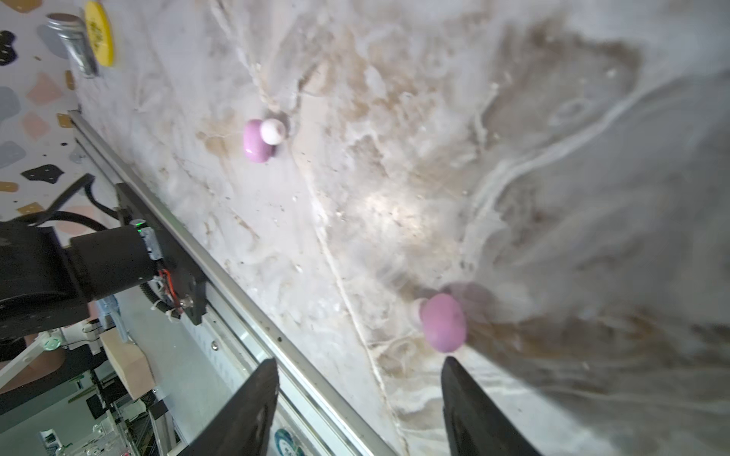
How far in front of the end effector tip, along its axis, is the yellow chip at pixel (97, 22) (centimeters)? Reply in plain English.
Along the tool axis, the yellow chip at pixel (97, 22) sits beyond the tool tip by 22.8 centimeters.
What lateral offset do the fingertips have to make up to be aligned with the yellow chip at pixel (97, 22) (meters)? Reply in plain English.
For the fingers to line up with the yellow chip at pixel (97, 22), the hand should shift 0.249 meters to the left.
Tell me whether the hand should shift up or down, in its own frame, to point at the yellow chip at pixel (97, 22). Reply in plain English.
For pointing at the yellow chip at pixel (97, 22), the required vertical shift in the end effector's frame is up.
